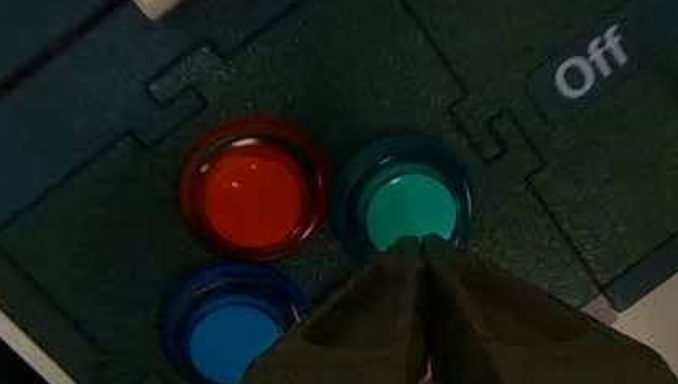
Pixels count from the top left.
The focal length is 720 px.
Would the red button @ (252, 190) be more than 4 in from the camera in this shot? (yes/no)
Yes.
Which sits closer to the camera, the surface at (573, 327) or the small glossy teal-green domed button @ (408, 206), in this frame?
The surface at (573, 327).
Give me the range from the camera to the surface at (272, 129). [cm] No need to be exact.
15 cm.
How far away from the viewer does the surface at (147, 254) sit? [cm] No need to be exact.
16 cm.
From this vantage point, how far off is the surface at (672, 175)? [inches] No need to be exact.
7 in.
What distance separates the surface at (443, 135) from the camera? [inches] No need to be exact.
6 in.
